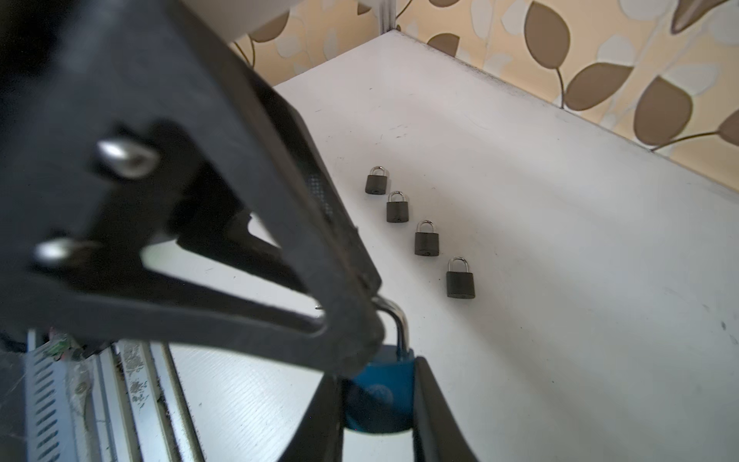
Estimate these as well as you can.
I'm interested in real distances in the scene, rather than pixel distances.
distance from the spot at pixel (619,419) to the spot at pixel (632,181) is roughly 32.2 cm
distance from the spot at pixel (532,186) to the spot at pixel (519,139) is roughly 10.1 cm
distance from the spot at pixel (629,373) to the spot at pixel (632,114) is roughly 40.9 cm
By my estimate, the spot at pixel (619,419) is 24.6 cm from the camera.
Comparing how far the spot at pixel (479,18) and the spot at pixel (519,139) are from the camera, the farther is the spot at pixel (479,18).
